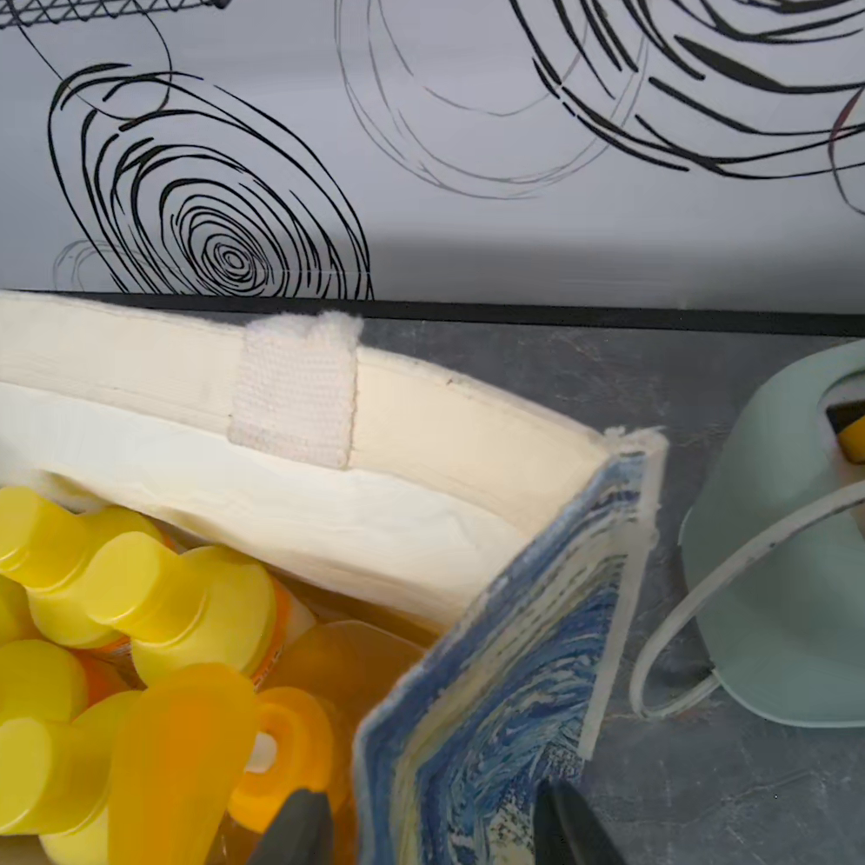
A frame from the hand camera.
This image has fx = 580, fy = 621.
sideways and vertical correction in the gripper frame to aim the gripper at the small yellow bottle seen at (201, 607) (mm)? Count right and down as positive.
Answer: -78, 34
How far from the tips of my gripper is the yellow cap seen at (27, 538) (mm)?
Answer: 167
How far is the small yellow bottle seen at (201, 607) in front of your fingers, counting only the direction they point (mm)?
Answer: 93
